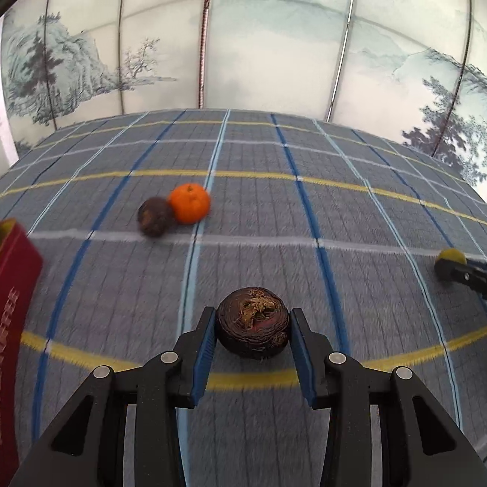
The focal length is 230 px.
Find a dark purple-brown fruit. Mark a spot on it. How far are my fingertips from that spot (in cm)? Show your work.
Where the fingertips would meet: pixel (251, 314), depth: about 13.1 cm
Dark purple-brown fruit: pixel (251, 323), depth: about 9.8 cm
Ahead = object depth - fingertip depth = 9.8 - 13.1 = -3.3 cm
Right of the fingertips: about 0.0 cm
Down from the fingertips: about -0.4 cm
Straight-line distance = sqrt(ahead^2 + right^2 + down^2) = sqrt((-3.3)^2 + 0.0^2 + (-0.4)^2) = 3.3 cm
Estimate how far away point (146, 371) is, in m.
0.063
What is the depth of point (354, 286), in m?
0.165
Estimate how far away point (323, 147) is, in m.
0.355
